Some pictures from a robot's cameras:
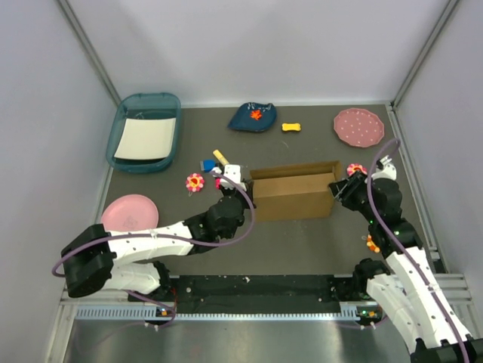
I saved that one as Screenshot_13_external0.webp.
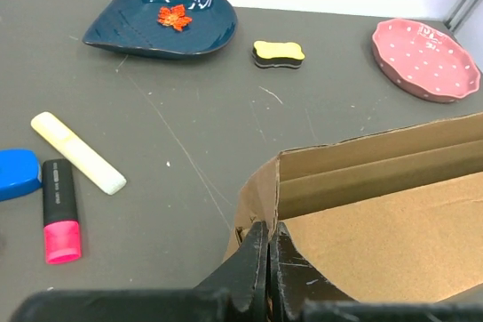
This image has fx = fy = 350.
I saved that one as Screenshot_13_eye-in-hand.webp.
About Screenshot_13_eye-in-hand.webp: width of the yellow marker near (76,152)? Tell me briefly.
My estimate is 24 mm.
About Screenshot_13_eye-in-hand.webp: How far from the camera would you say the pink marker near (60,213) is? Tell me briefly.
I'd estimate 306 mm.
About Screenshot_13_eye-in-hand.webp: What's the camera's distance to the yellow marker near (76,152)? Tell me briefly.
It's roughly 344 mm from the lens.
